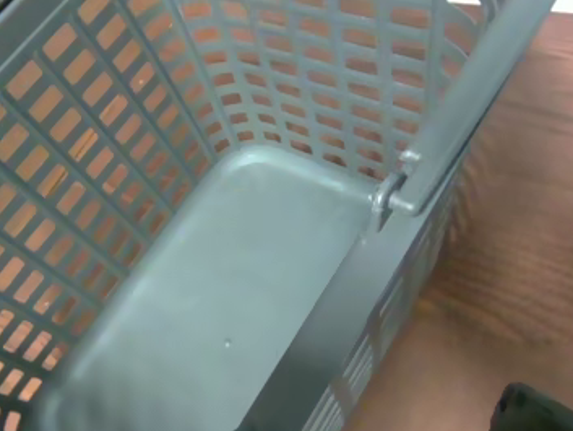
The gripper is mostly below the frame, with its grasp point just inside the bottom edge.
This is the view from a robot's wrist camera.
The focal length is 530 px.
In the left-right direction, the grey basket at (116, 239) is displaced from the claw by 11.0 centimetres left.
Along where the gripper points, the separation between its tips and the grey basket at (116, 239) is 34.0 centimetres.
